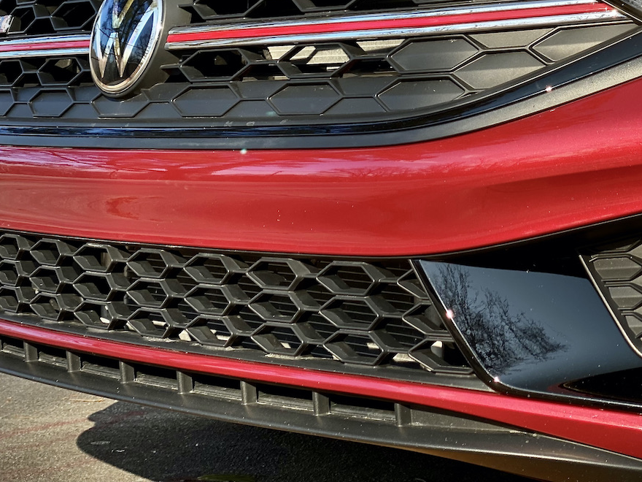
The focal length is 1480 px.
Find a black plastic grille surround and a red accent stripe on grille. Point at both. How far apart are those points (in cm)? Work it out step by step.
Black plastic grille surround: pixel (295, 67), depth ≈ 146.7 cm
Red accent stripe on grille: pixel (388, 23), depth ≈ 138.7 cm
Gap in the image plane ≈ 10.4 cm
Depth gap = 146.7 − 138.7 = 8.0 cm
Total distance = √(gap in the image plane² + depth gap²) = √(10.4² + 8.0²) = 13.1 cm
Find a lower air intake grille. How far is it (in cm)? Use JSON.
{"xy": [200, 298], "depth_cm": 149.1}
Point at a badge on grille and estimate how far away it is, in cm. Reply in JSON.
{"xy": [126, 33], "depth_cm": 156.3}
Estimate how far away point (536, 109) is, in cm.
128.8
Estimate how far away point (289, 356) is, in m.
1.430
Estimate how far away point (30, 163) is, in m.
1.587
